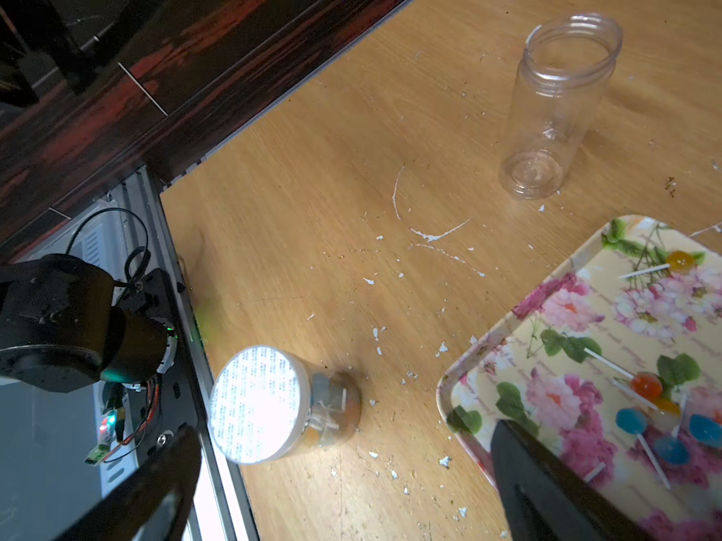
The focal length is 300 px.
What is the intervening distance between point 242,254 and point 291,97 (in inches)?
9.64

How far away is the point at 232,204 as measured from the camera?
388 millimetres

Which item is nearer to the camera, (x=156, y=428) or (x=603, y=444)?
(x=603, y=444)

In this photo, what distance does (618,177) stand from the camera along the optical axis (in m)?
0.279

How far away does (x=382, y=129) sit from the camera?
37.1 centimetres

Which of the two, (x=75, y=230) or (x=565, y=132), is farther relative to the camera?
(x=75, y=230)

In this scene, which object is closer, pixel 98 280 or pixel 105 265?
pixel 98 280

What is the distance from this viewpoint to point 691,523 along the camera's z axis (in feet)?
0.606

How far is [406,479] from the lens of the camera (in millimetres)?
227

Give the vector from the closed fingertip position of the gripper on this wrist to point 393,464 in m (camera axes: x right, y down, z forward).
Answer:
(0.029, 0.087, 0.138)

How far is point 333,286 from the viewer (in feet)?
0.998

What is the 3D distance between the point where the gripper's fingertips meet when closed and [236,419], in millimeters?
85

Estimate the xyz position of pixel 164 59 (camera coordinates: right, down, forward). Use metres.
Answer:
(-0.275, -0.274, 0.400)

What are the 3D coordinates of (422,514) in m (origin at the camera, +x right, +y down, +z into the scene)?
(0.042, 0.160, 0.218)

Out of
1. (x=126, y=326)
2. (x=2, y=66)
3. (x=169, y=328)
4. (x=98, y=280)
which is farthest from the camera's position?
(x=169, y=328)

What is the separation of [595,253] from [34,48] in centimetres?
35.1

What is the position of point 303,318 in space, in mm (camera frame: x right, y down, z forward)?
(-58, 45, 299)

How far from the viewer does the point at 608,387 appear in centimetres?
21.8

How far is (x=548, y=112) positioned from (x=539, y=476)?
0.727 feet

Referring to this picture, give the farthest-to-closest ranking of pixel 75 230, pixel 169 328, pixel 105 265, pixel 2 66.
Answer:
pixel 75 230 > pixel 105 265 > pixel 169 328 > pixel 2 66

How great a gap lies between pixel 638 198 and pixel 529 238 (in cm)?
8.9

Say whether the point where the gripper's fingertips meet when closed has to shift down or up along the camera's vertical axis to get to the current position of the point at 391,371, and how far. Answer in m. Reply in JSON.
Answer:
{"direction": "down", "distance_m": 0.030}

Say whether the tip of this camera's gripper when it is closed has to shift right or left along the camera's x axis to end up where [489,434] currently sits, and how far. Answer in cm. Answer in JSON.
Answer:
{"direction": "right", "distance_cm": 9.7}

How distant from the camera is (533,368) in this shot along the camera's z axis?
0.233 metres

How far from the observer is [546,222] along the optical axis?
0.278 meters

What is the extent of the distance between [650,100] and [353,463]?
40.5 cm

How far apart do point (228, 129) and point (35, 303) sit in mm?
398
